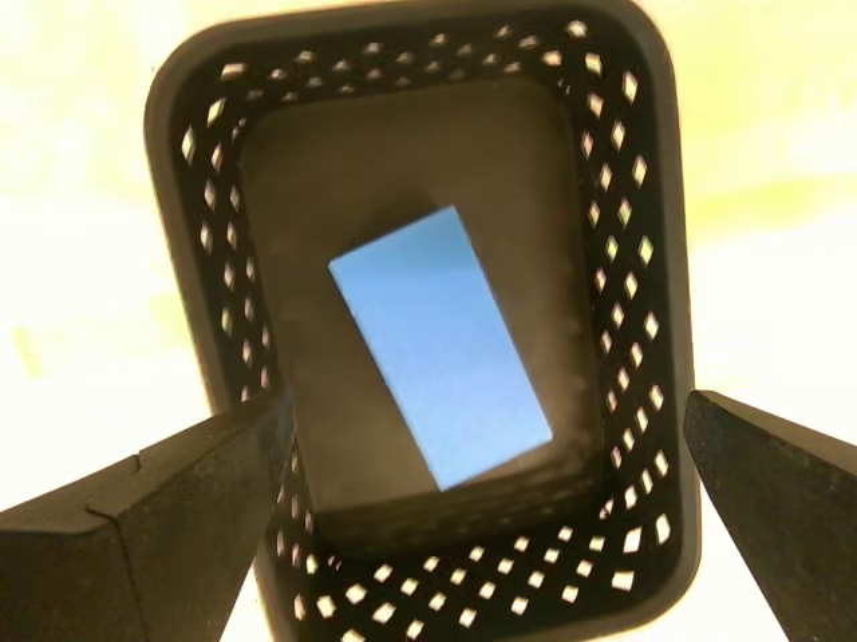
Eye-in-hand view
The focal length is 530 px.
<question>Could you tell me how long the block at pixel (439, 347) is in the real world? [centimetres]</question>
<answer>Maybe 7.9cm.</answer>
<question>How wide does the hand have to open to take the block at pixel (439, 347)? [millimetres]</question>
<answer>I'd say 39mm.</answer>
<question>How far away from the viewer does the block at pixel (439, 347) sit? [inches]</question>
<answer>Around 6.2in.</answer>
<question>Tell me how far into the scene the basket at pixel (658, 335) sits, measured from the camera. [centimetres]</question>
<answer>That's 16.2cm.</answer>
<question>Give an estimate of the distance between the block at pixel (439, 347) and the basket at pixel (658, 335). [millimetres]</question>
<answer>About 68mm, straight-line.</answer>
